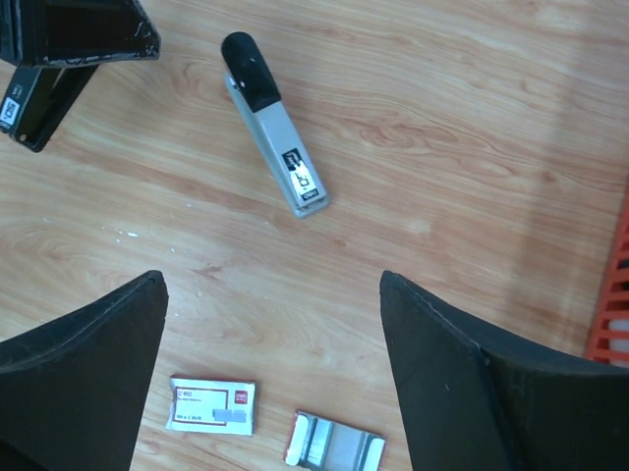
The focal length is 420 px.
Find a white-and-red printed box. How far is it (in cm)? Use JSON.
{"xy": [211, 407], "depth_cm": 32.5}
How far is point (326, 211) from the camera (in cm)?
35.6
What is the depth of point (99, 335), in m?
0.094
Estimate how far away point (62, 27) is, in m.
0.174
